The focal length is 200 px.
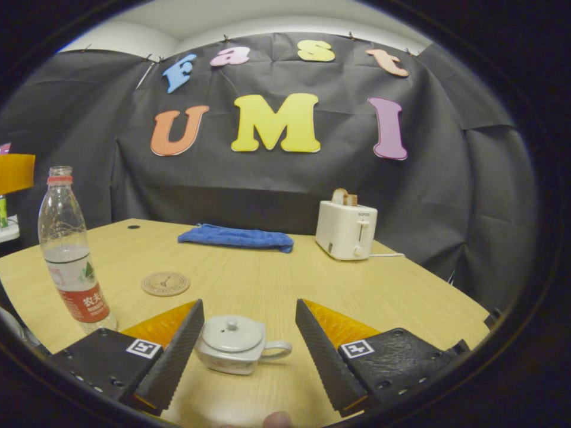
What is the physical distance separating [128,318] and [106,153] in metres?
1.113

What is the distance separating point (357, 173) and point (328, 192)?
145mm

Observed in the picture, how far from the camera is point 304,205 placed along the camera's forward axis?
70.3cm

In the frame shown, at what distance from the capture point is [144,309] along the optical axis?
0.601ft

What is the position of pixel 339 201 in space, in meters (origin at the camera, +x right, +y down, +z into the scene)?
(0.171, -0.046, 0.582)

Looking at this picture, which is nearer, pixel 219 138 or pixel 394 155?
pixel 394 155

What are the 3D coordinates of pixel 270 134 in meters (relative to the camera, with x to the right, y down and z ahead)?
(-0.047, -0.360, 0.697)

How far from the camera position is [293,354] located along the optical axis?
0.161 meters

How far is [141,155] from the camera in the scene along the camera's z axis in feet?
2.388

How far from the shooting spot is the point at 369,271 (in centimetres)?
42.4

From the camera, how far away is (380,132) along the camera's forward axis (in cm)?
61.0

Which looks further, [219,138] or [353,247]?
[219,138]

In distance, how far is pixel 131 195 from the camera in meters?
0.766

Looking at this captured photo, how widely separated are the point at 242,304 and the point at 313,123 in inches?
28.34

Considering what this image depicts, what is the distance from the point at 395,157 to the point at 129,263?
0.919 metres

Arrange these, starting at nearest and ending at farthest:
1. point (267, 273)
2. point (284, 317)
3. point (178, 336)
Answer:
point (178, 336), point (284, 317), point (267, 273)

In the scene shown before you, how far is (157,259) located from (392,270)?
0.601 metres

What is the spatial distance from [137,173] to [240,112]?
630 millimetres

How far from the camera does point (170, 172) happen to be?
73.2 centimetres

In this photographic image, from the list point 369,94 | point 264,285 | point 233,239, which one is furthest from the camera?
point 369,94

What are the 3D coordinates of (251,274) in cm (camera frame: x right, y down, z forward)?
(-6.7, 14.4, 37.4)

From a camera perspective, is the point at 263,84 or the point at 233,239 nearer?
the point at 233,239

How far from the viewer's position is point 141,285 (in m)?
0.236
